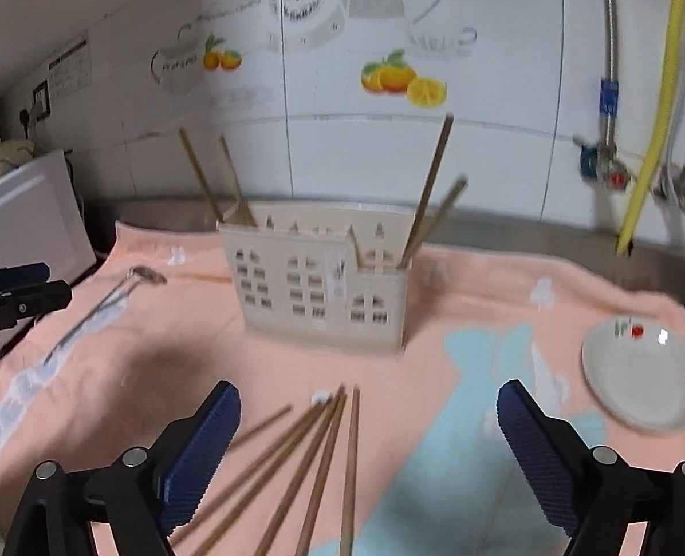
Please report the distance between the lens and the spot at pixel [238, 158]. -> 18.6 inches.
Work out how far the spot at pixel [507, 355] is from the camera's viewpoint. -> 14.2 inches.
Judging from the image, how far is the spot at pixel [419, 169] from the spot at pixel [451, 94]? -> 4.0 inches.
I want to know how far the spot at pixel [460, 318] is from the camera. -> 16.4 inches.
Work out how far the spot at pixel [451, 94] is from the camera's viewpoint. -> 13.7 inches.
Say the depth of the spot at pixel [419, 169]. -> 16.2 inches.
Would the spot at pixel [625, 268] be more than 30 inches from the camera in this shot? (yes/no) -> No.
